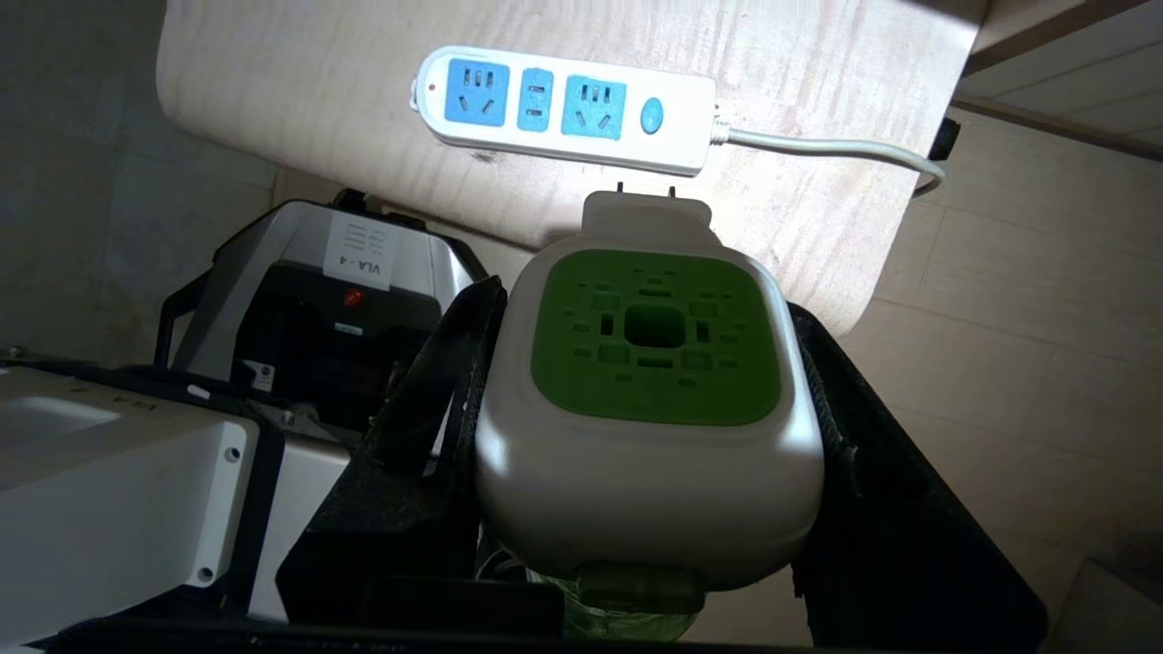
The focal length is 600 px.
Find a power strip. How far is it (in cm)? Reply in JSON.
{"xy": [568, 109], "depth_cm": 35.0}
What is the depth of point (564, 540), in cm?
7.8
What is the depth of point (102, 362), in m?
1.083
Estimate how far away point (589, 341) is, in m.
0.091
